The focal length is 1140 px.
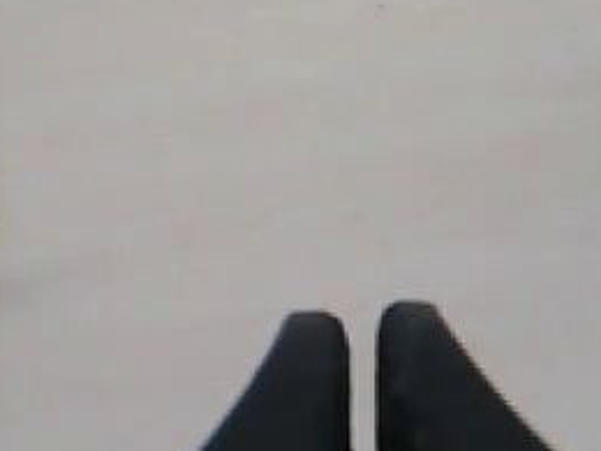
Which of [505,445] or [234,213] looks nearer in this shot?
[505,445]

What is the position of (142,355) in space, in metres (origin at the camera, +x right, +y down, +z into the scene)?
(-0.053, 0.043, 0.387)

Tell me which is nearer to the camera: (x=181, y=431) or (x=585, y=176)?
(x=181, y=431)

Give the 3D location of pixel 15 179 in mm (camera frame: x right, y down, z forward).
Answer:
(-117, -19, 472)

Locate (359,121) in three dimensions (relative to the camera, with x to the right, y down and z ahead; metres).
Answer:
(0.025, -0.044, 0.480)

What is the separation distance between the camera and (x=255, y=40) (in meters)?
0.54

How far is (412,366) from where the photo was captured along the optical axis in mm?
102

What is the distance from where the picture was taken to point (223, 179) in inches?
18.05

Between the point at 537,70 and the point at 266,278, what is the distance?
0.17 metres

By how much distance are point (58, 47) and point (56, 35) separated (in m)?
0.01

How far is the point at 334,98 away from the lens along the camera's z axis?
1.628 ft

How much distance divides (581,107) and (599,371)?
0.482ft

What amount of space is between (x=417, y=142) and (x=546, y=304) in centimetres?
10.5

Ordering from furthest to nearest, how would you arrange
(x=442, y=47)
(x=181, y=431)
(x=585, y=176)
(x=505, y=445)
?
(x=442, y=47), (x=585, y=176), (x=181, y=431), (x=505, y=445)

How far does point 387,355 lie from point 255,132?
381 mm

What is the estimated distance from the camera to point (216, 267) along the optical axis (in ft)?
1.37

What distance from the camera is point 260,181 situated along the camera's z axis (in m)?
0.46

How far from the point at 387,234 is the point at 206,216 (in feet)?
0.23

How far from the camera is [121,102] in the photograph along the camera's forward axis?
50.9 cm

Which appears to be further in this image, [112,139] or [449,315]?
[112,139]

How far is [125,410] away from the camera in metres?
0.37

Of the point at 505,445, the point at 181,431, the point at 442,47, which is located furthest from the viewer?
the point at 442,47

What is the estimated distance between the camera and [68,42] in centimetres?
55.7
